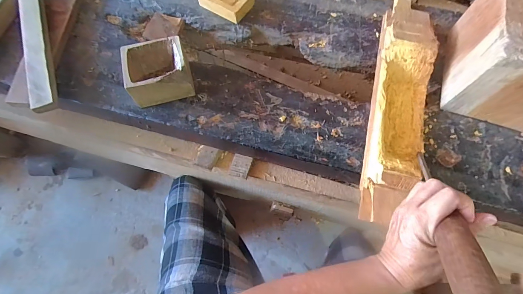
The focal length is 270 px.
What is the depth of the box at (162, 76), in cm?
46.6
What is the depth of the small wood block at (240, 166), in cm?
49.4
